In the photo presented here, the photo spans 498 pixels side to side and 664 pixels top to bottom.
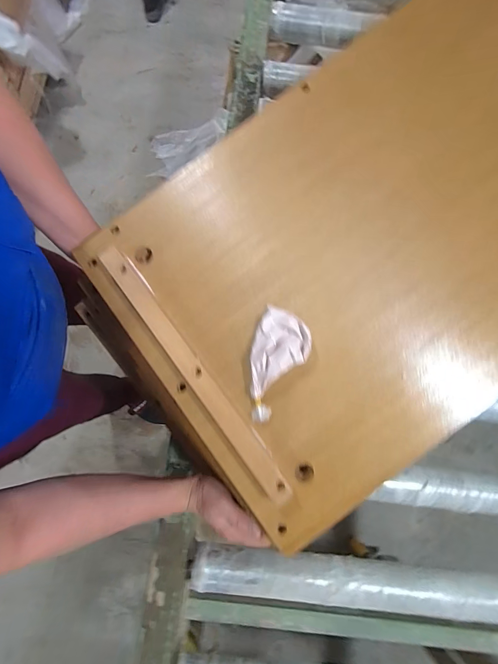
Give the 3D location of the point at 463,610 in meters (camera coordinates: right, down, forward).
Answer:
(0.313, 0.405, 0.470)

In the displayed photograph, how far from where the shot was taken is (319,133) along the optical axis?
1.188 feet

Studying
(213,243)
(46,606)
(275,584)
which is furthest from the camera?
(46,606)

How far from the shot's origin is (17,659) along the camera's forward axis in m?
1.085

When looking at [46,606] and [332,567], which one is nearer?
[332,567]

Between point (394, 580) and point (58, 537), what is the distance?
1.530 ft

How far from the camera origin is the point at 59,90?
1.428 m

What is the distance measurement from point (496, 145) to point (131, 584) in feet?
4.842

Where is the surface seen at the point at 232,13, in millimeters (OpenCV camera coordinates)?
(-71, -1490, 1536)

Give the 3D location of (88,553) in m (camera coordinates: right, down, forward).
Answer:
(-0.558, 0.774, 1.143)

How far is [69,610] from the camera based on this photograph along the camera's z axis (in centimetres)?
111.9

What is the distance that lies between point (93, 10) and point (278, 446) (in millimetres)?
2149

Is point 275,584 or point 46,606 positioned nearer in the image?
point 275,584

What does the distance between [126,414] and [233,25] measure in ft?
5.950

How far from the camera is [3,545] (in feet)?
1.018

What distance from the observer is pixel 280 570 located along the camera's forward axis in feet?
1.564

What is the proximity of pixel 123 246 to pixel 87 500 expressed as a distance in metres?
0.295

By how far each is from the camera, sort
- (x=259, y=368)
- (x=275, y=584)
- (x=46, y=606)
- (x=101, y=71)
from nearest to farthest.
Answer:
(x=259, y=368)
(x=275, y=584)
(x=46, y=606)
(x=101, y=71)

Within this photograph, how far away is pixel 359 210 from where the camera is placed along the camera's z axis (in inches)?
14.09

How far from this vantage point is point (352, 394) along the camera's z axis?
0.338 metres

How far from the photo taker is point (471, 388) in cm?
32.5

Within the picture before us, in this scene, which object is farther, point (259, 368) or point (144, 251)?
point (144, 251)

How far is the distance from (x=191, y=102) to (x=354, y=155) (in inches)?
55.79
